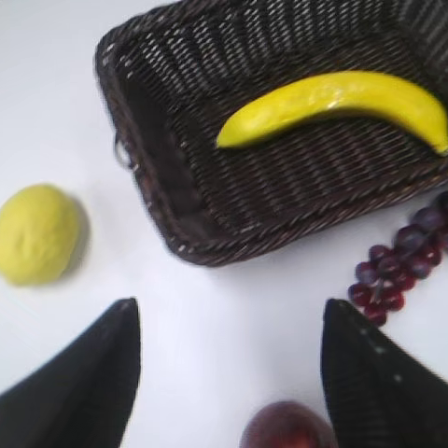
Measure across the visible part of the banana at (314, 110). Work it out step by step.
Actual span ≈ 16.8 cm
Opposite edges: (242, 108), (447, 114)
Apparent span = √((447 − 242)² + (114 − 108)²) = 205 px
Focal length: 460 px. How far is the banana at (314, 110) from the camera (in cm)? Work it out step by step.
Depth = focal length × actual span / apparent span = 460 × 16.8 / 205 = 37.7 cm
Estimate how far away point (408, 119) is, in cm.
37.9
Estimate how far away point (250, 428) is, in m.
0.341
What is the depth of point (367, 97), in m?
0.377
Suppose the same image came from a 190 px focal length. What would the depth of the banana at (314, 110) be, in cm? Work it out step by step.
Depth = focal length × actual span / apparent span = 190 × 16.8 / 205 = 15.6 cm
